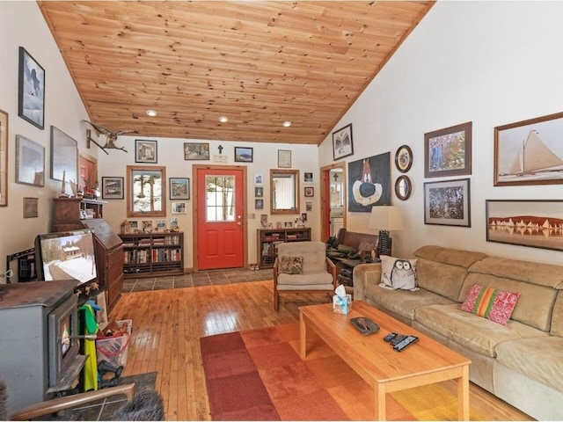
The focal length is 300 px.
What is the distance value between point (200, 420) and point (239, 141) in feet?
17.1

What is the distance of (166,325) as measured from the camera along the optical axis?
3.28 meters

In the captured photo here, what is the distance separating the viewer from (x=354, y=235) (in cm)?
513

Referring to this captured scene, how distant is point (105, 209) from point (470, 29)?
6.03m

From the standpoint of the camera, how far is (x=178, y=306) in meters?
3.92

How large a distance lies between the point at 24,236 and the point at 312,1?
12.0ft

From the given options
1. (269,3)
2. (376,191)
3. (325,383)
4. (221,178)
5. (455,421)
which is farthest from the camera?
(221,178)

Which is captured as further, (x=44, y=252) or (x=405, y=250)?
(x=405, y=250)

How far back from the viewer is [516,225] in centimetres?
272

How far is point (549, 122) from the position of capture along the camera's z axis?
246 centimetres

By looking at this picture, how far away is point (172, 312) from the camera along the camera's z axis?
145 inches

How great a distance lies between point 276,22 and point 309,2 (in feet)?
1.36

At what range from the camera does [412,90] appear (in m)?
3.90

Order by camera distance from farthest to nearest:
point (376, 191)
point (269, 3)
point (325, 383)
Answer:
point (376, 191), point (269, 3), point (325, 383)

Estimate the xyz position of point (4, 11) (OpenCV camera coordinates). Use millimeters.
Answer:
(-2187, -1575, 2385)

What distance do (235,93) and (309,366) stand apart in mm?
3871

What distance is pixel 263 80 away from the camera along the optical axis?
437 centimetres

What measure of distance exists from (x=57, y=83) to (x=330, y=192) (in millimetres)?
5199

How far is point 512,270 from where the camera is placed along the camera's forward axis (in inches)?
94.9

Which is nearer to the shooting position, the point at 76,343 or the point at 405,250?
the point at 76,343

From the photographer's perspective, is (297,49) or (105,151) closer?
(297,49)

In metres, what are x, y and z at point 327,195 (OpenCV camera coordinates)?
(1.03, -0.34, 6.70)

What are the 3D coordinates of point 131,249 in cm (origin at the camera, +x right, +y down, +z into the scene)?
(-273, 70, 548)
